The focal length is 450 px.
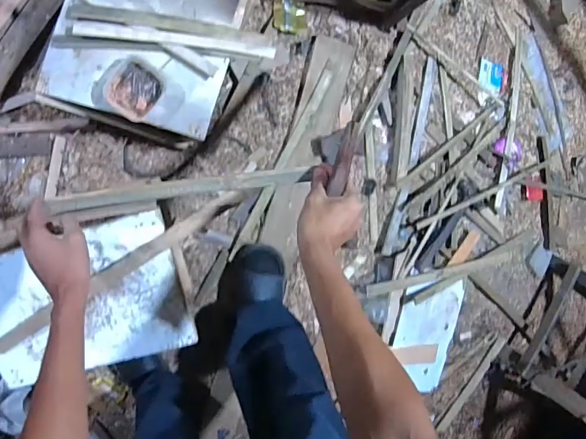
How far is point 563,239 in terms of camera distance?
1306 mm

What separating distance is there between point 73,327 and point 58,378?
66 mm

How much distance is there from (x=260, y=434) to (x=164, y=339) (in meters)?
0.245

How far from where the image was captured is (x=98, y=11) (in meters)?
0.660

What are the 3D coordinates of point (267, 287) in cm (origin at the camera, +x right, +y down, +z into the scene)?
(-5.4, 14.5, 94.8)

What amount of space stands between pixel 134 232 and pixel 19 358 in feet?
0.954

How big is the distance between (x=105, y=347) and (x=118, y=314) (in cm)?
6.4

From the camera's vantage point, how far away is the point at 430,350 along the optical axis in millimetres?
1172

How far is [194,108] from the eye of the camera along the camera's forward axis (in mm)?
760

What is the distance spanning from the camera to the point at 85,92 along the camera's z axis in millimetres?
692

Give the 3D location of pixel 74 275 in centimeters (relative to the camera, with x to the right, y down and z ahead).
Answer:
(-22.8, 5.9, 43.0)

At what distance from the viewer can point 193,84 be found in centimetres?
75.1

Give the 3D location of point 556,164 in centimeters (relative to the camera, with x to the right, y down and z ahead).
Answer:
(85.8, -17.9, 124.7)

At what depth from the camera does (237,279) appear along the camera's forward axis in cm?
100.0

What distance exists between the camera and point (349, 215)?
0.526 metres

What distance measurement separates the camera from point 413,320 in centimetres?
114.8
